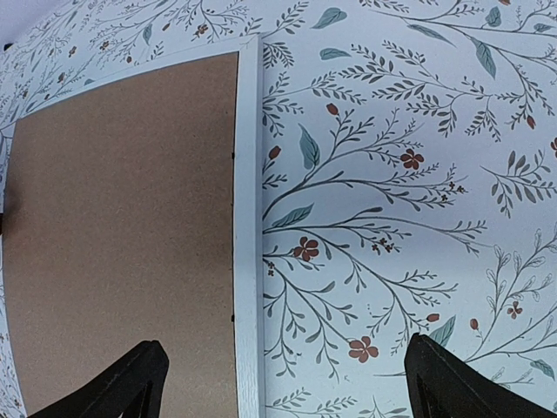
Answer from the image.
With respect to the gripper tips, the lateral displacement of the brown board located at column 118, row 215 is 133 mm to the left.
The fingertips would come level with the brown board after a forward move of 134 mm.
